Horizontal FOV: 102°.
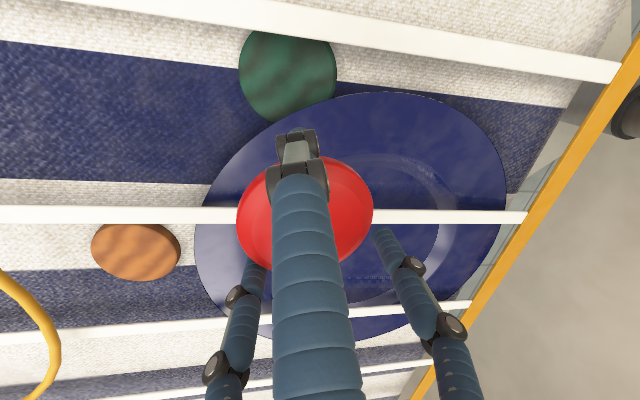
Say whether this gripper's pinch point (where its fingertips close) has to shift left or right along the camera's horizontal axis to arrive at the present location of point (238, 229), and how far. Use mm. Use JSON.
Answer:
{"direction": "left", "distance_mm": 46}

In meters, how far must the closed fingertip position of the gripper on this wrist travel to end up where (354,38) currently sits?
0.183

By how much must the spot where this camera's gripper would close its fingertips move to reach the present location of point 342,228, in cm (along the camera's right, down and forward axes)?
(1.8, 0.3, -1.2)

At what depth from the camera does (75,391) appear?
1.714 feet

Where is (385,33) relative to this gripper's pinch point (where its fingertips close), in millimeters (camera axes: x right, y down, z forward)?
(65, -172, 71)

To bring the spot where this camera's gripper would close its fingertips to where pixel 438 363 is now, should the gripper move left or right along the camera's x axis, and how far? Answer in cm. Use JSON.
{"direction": "right", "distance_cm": 5.4}

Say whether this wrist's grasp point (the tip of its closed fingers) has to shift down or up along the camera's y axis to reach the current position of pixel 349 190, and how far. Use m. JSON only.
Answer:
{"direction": "up", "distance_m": 0.020}

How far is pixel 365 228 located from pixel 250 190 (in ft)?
0.264

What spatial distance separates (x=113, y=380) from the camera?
0.525 m

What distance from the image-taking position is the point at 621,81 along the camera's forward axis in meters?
0.314

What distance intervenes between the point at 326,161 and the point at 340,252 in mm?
66

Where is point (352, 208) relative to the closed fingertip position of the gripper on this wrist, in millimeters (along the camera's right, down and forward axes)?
(23, -9, -15)

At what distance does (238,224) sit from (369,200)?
8.2 cm

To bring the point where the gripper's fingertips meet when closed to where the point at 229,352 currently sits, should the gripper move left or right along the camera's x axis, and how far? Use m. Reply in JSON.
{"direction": "left", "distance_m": 0.040}

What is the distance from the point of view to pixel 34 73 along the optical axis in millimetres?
254

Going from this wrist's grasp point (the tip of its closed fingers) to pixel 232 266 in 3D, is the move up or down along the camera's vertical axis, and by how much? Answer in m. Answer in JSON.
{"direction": "down", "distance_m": 0.087}

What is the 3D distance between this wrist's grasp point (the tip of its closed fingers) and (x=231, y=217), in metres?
0.180

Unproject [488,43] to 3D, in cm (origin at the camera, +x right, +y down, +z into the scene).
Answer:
(17.3, -16.1, 26.7)

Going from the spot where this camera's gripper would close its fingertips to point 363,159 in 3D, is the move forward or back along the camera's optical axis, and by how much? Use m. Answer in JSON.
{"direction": "forward", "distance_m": 0.174}

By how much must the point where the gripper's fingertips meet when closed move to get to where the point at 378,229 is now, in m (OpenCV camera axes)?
(0.046, 0.007, 0.014)
